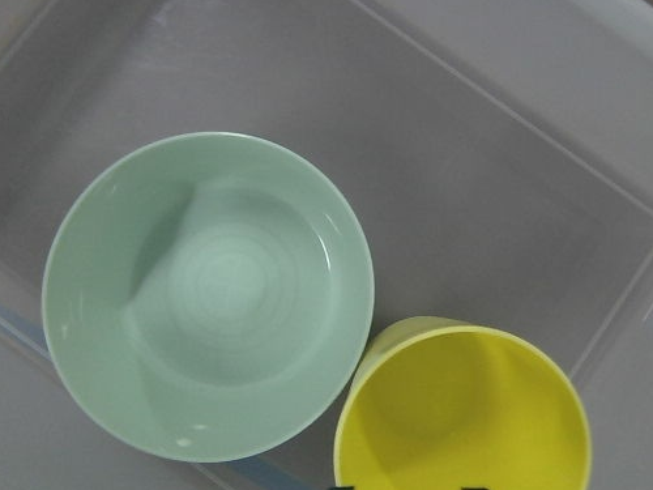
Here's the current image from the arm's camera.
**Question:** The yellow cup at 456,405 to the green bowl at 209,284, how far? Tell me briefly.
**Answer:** distance from the yellow cup at 456,405 to the green bowl at 209,284 is roughly 118 mm

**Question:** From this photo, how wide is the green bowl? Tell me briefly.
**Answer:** Measured across, the green bowl comes to 119 mm.

